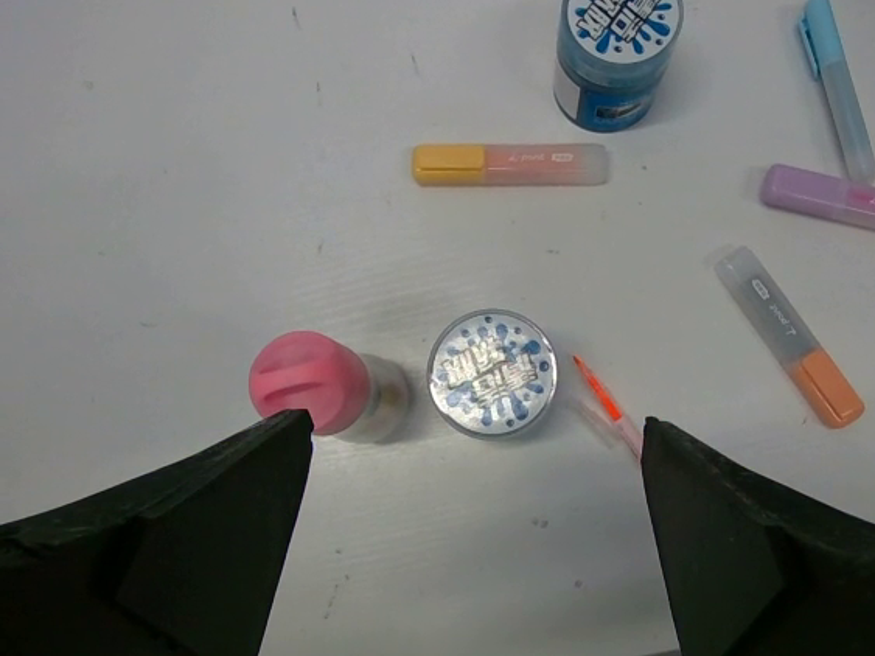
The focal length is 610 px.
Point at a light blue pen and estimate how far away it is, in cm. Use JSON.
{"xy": [819, 34], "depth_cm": 36.3}
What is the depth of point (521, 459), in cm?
35.4
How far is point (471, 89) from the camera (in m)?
0.384
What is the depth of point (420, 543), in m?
0.350
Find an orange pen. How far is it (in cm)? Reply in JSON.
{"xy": [774, 319], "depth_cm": 35.0}
